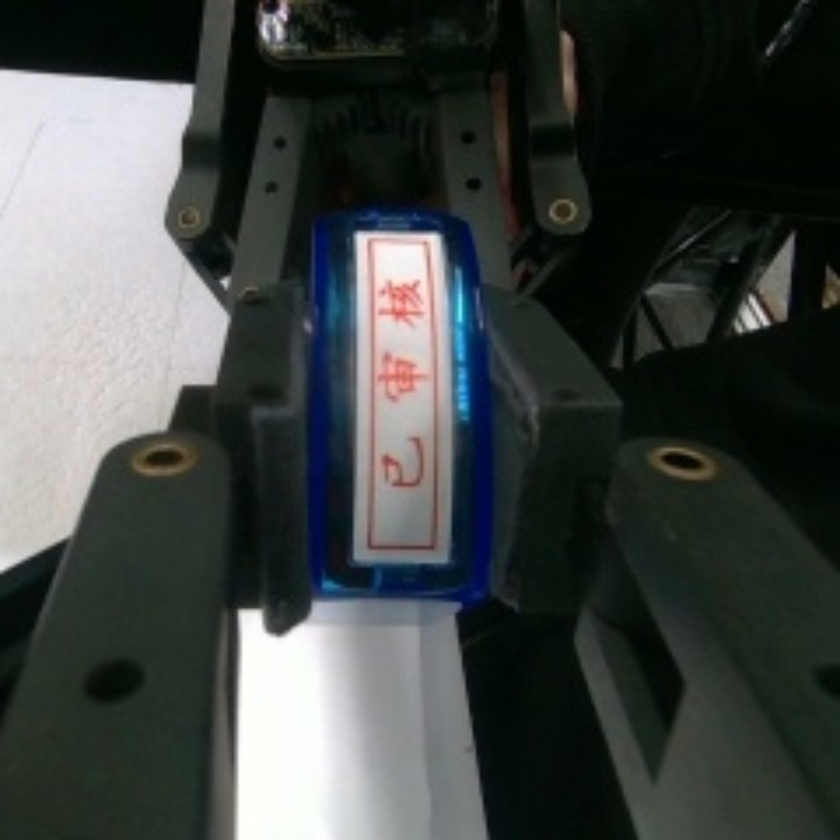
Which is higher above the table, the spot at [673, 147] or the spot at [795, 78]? The spot at [795, 78].
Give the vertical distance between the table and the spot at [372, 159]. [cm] 14.7 centimeters.
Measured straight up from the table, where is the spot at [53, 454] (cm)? 0.0 centimeters.
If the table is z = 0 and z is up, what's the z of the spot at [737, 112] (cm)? 9.9 centimeters.
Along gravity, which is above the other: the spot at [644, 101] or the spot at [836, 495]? The spot at [644, 101].
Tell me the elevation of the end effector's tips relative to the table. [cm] 15.9 centimeters.
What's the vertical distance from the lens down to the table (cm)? 23.7 centimeters.
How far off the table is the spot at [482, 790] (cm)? 0.0 centimeters.
